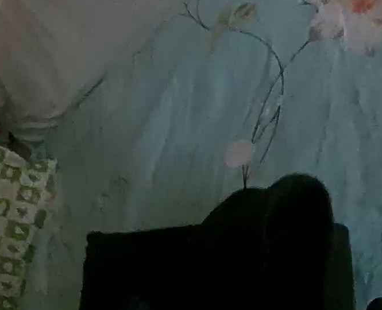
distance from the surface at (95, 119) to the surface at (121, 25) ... 5.8 in
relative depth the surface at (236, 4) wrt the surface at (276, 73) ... 2.4 in
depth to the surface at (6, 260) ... 21.4 in
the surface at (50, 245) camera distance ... 20.4 in
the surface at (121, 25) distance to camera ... 18.8 in
